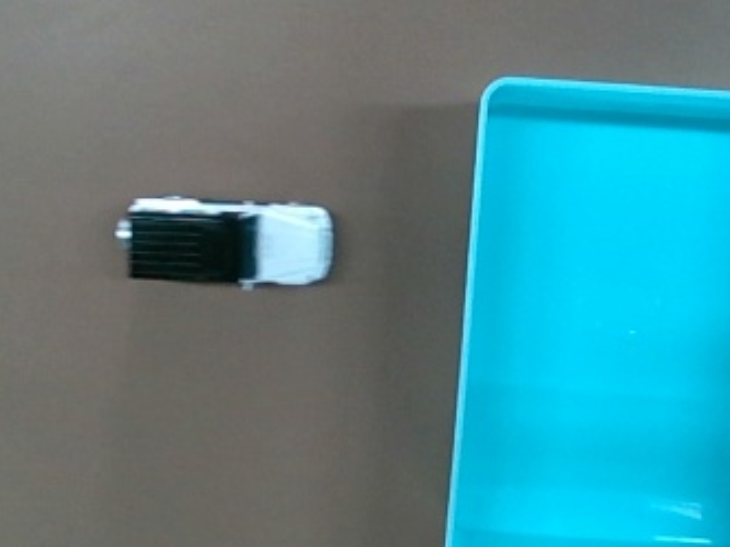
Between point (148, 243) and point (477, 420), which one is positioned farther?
point (477, 420)

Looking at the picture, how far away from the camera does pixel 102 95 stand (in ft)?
1.84

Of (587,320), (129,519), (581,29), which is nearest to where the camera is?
(581,29)

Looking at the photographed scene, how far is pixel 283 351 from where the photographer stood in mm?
588

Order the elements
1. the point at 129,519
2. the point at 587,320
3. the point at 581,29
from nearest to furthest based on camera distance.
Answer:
the point at 581,29 < the point at 587,320 < the point at 129,519

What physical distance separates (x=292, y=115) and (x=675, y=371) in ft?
1.02

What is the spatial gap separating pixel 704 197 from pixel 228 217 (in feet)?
1.02

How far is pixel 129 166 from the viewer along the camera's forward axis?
569 mm

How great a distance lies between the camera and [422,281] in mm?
573

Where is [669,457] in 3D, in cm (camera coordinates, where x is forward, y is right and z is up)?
(58.8, 21.2, -12.8)

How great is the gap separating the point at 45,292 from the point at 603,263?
14.88 inches

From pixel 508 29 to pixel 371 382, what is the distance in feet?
0.82

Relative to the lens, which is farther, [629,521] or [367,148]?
[629,521]

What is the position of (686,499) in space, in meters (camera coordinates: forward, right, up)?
(0.593, 0.226, -0.159)

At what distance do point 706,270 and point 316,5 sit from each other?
31.0 cm

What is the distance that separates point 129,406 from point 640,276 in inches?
14.23

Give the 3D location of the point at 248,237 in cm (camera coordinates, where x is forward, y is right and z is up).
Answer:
(54.9, -7.4, 2.3)

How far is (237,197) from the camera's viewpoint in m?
0.57

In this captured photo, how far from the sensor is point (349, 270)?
0.57 metres

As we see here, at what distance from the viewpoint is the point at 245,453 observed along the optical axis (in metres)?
0.60

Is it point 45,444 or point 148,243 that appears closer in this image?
point 148,243

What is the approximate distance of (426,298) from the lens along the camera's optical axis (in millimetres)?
575

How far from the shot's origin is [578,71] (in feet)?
1.78
